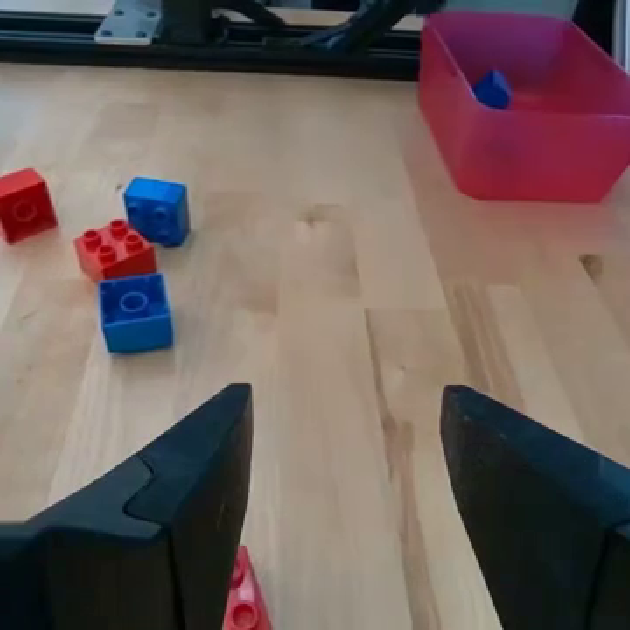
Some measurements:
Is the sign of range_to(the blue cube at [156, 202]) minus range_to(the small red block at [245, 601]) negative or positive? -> Positive.
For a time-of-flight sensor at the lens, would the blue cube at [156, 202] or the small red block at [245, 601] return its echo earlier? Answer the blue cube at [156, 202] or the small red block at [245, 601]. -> The small red block.
